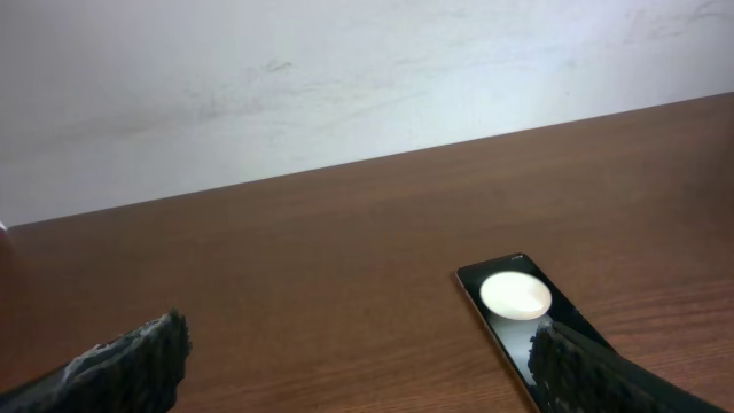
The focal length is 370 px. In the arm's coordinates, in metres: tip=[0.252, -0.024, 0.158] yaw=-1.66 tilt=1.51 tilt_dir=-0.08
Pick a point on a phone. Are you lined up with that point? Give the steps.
Phone: pixel (510, 332)
Where the gripper would land, going straight down: below the image
Gap right in the image ≈ 0.084 m
Gap up in the image ≈ 0.136 m
Image right, in the arm's axes = (cos(yaw), sin(yaw)) = (cos(-1.66), sin(-1.66)) = (-0.089, -0.996)
Image up, in the arm's axes = (-sin(yaw), cos(yaw)) = (0.996, -0.089)
Move = gap right × image right + gap up × image up = 0.084 × (-0.089, -0.996) + 0.136 × (0.996, -0.089) = (0.128, -0.096) m
New position = tip + move = (0.252, -0.024) + (0.128, -0.096) = (0.380, -0.120) m
Length of the move = √(0.128² + (-0.096)²) = 0.160 m
Lined up (within 0.02 m)? 0.160 ≥ 0.02, so no
